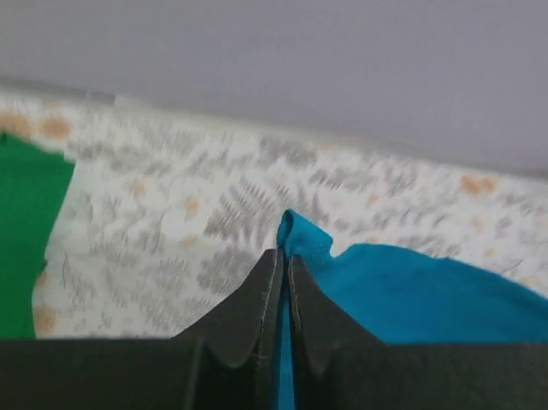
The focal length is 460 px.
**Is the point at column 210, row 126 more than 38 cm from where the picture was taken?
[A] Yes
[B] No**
A

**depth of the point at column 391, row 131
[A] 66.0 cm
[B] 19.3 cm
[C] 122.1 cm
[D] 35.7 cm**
A

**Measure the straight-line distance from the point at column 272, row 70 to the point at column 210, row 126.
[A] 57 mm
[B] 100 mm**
B

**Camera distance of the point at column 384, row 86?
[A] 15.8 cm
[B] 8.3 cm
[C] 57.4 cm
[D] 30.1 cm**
C

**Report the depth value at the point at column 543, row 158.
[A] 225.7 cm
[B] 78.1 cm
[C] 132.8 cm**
B

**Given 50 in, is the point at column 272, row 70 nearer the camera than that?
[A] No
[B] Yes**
B

